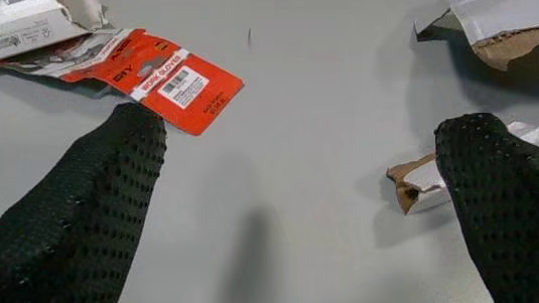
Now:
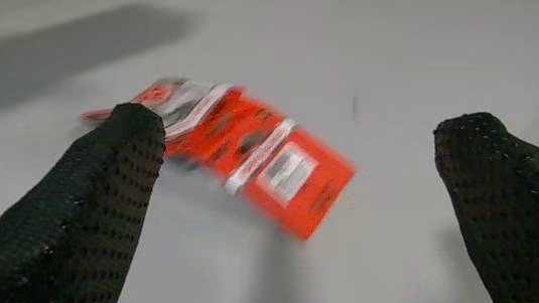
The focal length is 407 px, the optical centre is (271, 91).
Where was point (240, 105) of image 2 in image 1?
[141, 41]
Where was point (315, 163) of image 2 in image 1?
[209, 79]
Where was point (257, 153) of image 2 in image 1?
[156, 73]
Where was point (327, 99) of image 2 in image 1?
[222, 35]
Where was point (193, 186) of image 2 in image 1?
[103, 110]
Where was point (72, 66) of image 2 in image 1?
out of view
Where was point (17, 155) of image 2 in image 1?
out of view
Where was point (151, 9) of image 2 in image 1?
out of view
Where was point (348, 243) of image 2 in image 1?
[237, 130]
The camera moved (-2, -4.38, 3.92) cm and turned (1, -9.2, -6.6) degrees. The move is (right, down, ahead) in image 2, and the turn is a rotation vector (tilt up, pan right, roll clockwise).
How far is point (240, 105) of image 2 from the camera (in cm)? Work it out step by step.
In image 1: (141, 41)
Lens distortion: small
With the camera's turn undone = (141, 41) rotated by (-1, 9.2, 6.6) degrees = (216, 39)
Disparity in y = 39 - 105 = -66 px
Pixels from centre = 39 - 91 = -52 px
Depth = (focal length * move down - pixels from centre * move ahead) / disparity = (407 * (-4.38) - (-52) * 3.92) / (-66) = (-1782.66 - (-203.84)) / (-66) = -1578.82 / (-66) = 23.9 cm
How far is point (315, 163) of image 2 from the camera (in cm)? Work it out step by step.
In image 1: (209, 79)
Lens distortion: small
With the camera's turn undone = (209, 79) rotated by (-1, 9.2, 6.6) degrees = (276, 83)
Disparity in y = 83 - 163 = -80 px
Pixels from centre = 83 - 91 = -8 px
Depth = (focal length * move down - pixels from centre * move ahead) / disparity = (407 * (-4.38) - (-8) * 3.92) / (-80) = (-1782.66 - (-31.36)) / (-80) = -1751.3 / (-80) = 21.9 cm
